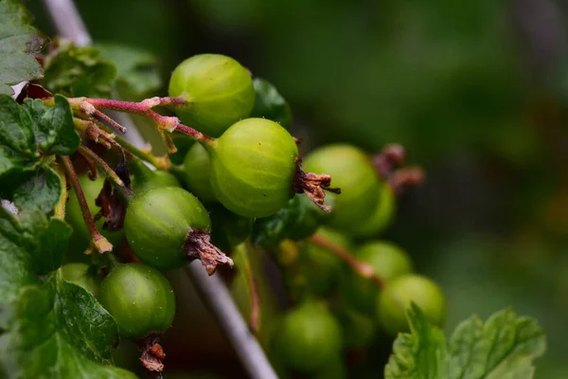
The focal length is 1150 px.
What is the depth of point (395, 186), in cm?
20.8
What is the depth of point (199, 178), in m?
0.154
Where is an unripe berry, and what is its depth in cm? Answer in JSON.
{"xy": [348, 182], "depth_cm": 18.3}
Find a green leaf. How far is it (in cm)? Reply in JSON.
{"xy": [289, 223], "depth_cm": 16.3}
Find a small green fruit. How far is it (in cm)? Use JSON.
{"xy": [254, 167], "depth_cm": 14.6}
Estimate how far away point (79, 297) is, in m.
0.142
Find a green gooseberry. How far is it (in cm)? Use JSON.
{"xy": [170, 229], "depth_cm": 14.3}
